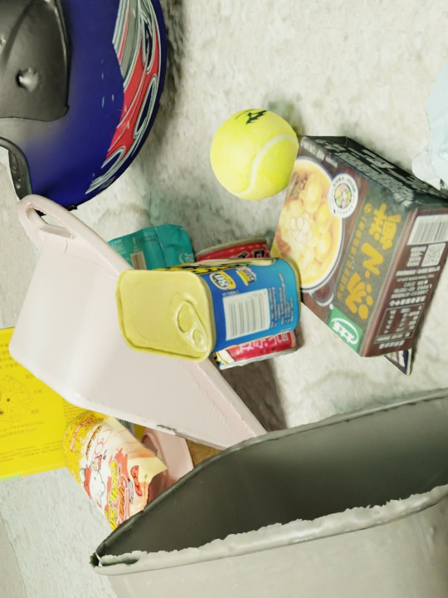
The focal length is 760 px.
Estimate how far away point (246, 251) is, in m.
0.569
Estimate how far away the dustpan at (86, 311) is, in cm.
65.7
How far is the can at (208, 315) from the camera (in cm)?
51.3
